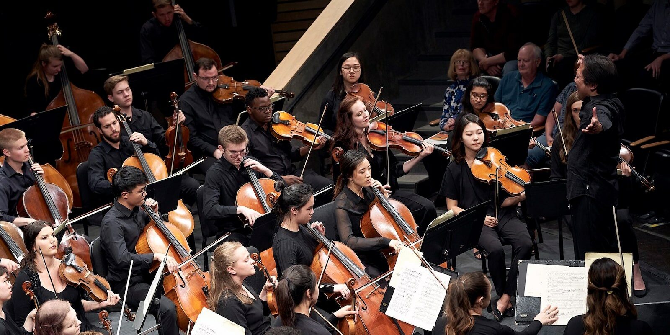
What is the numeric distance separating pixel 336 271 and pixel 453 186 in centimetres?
214

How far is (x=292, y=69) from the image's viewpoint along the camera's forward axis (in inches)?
560

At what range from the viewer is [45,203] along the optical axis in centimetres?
1049

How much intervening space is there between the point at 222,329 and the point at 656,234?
5.76 m

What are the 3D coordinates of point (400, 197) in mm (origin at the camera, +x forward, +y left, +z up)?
(11375, -513, -233)

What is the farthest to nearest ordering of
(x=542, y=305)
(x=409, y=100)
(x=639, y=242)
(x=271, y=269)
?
1. (x=409, y=100)
2. (x=639, y=242)
3. (x=271, y=269)
4. (x=542, y=305)

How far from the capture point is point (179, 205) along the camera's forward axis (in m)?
10.9

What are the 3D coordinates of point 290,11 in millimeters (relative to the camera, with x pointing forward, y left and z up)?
(19234, 581, 2051)

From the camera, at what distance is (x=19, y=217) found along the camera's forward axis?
10.6m

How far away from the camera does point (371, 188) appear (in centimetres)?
998

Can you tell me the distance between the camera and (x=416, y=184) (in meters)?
13.4

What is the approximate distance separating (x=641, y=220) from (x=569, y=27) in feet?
8.62

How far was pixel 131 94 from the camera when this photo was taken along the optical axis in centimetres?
1230

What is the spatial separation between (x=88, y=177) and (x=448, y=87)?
3.74 meters

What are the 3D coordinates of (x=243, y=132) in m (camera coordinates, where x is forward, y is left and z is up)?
(10.77, 0.67, 0.26)

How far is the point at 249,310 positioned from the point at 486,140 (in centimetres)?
341

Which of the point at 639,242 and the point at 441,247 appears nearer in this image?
the point at 441,247

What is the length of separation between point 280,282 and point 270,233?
7.26ft

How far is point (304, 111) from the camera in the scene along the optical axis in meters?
14.2

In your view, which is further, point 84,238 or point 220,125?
point 220,125

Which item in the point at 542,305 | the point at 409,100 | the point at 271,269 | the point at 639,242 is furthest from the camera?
the point at 409,100

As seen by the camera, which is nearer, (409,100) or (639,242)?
(639,242)

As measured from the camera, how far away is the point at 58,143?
1208cm
